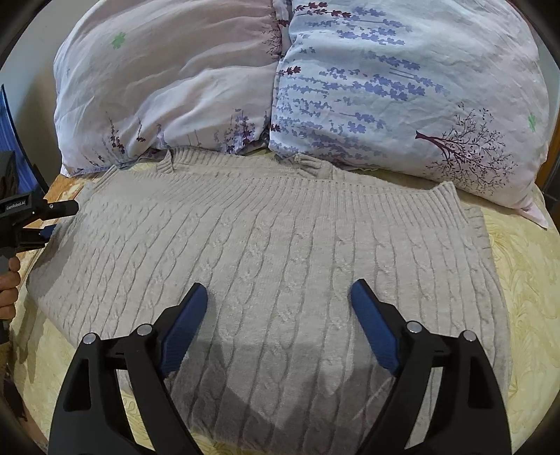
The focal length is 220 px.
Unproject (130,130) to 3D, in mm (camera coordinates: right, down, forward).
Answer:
(-207, -136, 224)

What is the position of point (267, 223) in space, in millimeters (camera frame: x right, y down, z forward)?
(-8, -3, 148)

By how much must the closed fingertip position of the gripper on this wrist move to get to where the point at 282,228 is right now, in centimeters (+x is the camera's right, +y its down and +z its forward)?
(0.1, -3.6, 1.4)

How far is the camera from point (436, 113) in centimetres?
13.4

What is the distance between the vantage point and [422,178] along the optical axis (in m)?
0.195

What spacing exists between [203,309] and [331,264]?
7.6cm

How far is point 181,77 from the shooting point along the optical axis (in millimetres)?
192

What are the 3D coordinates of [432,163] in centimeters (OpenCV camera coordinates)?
(15.1, -6.3, 16.6)

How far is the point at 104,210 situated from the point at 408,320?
27.4cm

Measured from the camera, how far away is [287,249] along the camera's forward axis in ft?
0.429

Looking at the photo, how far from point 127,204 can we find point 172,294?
0.127 meters

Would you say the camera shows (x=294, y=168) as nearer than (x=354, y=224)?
No

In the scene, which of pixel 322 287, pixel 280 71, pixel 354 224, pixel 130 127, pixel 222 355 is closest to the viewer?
pixel 222 355

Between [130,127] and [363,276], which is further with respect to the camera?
[130,127]

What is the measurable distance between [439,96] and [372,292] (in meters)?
0.178

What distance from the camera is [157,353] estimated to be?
60 mm

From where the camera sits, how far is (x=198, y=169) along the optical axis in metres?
0.232

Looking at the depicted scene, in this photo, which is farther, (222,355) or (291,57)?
(291,57)

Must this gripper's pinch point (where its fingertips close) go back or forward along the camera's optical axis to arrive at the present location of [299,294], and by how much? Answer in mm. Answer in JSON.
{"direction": "back", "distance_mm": 18}

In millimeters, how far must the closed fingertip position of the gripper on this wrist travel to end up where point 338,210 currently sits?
71

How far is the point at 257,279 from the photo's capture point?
0.387 ft

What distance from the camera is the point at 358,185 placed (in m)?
0.185

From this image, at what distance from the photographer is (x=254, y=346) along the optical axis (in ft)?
0.310

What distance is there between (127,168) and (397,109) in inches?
14.31

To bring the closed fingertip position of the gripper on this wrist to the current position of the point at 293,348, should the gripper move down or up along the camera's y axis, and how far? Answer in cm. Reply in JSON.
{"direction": "down", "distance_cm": 2.2}

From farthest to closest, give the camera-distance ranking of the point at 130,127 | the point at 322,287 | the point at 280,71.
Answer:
the point at 130,127 → the point at 280,71 → the point at 322,287

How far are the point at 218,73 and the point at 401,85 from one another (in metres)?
0.190
